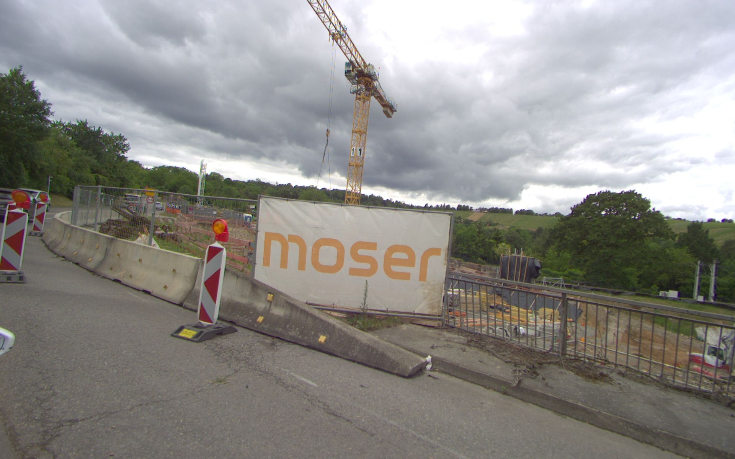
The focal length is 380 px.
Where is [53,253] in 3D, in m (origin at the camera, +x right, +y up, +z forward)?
(-8.91, -0.38, 10.65)

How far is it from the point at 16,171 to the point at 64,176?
14.0 m

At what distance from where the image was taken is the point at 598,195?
7774 cm

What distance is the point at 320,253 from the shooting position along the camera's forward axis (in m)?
6.57

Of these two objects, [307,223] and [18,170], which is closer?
[307,223]

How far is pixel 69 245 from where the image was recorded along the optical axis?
33.8ft

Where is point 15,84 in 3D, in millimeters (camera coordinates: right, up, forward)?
(-30439, 12878, 32525)

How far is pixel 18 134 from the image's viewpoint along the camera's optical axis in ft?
99.6

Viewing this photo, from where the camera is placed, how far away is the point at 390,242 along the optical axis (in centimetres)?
655

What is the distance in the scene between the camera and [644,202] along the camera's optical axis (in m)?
76.3

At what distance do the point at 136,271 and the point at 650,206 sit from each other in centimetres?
9165

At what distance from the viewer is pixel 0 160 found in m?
30.2

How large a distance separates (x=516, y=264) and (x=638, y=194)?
3755 cm

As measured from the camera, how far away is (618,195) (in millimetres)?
77001

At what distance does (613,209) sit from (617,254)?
379 inches

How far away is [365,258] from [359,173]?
52.6 metres

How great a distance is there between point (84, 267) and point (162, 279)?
3201 mm

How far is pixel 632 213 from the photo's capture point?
232ft

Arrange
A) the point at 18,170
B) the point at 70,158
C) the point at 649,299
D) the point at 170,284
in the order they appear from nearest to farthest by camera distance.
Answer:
the point at 170,284
the point at 18,170
the point at 70,158
the point at 649,299

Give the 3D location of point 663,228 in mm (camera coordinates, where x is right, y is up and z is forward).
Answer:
(59000, 2176, 75834)

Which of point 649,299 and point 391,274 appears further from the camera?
point 649,299

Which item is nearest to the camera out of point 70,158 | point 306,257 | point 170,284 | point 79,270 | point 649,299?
point 306,257

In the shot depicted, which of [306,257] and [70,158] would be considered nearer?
[306,257]
